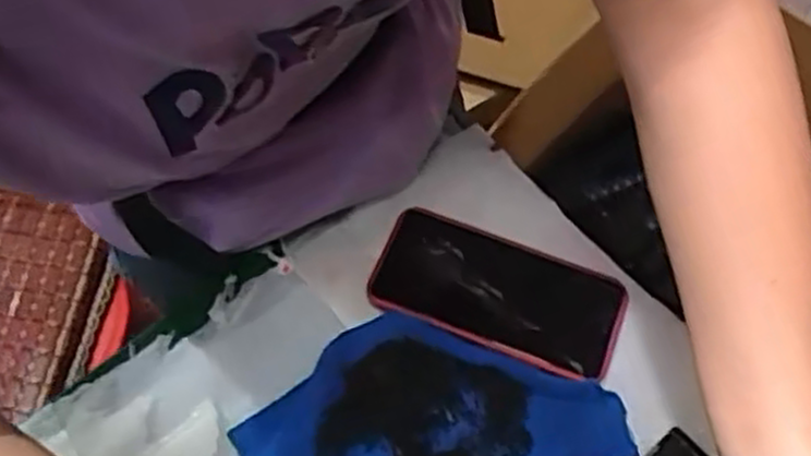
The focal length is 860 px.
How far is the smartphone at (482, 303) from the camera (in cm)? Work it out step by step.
Opposite edges: (382, 251), (618, 338)
Actual size parallel to the image plane ≈ 17.0 cm
Size in pixels = √((618 - 382)² + (338 - 251)²) = 252 px
Depth = focal length · actual size / size in pixels = 860 · 17.0 / 252 = 58.0 cm
